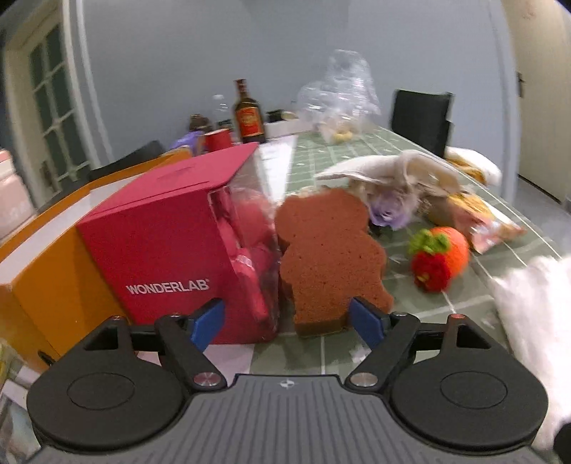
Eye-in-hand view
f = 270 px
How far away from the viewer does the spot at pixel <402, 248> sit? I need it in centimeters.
approximately 23.4 cm
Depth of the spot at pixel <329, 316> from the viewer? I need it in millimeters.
approximately 153 mm
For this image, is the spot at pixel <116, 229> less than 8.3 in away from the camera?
yes
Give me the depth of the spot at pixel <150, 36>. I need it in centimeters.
approximately 80.4 cm
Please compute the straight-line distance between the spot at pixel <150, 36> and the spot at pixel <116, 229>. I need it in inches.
approximately 48.3 in
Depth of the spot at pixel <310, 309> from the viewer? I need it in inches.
approximately 6.2 in
